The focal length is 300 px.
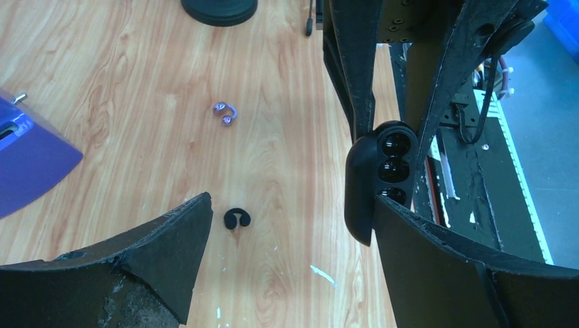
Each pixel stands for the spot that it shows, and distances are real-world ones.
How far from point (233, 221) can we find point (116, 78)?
0.229 m

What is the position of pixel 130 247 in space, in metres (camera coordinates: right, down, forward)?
(-0.045, 0.022, 0.080)

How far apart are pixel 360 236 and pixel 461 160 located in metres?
0.296

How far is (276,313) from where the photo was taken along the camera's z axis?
0.911 feet

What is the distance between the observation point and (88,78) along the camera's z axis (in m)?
0.345

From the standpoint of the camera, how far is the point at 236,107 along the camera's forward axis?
0.362m

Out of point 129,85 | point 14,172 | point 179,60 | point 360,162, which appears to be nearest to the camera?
point 360,162

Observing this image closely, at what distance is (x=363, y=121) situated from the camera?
0.154 meters

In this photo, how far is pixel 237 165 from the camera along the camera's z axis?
1.089 ft

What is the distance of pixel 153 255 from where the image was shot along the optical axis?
0.088 metres

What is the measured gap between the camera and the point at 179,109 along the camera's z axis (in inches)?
13.72

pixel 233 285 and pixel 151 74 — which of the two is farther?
pixel 151 74

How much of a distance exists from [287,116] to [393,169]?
0.229m

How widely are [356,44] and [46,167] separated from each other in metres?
0.304

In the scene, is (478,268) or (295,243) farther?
(295,243)

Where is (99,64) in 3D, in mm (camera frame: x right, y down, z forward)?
(-238, -125, 356)

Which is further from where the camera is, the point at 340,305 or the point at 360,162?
the point at 340,305

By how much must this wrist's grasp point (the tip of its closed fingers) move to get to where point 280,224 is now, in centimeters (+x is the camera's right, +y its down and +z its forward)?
(-1.3, 4.4, 16.4)

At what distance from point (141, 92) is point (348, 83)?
0.979ft

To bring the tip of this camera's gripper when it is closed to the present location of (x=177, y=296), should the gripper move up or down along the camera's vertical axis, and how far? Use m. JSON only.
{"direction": "down", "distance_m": 0.030}

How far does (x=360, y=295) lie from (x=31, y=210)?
331mm

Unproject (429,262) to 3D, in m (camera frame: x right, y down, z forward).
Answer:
(0.041, 0.029, 0.088)

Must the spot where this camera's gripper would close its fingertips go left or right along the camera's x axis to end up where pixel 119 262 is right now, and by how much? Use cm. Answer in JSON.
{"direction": "left", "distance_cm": 4.1}

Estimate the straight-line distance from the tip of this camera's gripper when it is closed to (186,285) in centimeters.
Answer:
6.1

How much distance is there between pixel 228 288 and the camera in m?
0.280

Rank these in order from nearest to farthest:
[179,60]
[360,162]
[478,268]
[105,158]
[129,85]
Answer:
[478,268]
[360,162]
[105,158]
[129,85]
[179,60]

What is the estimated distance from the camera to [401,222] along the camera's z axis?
0.364 feet
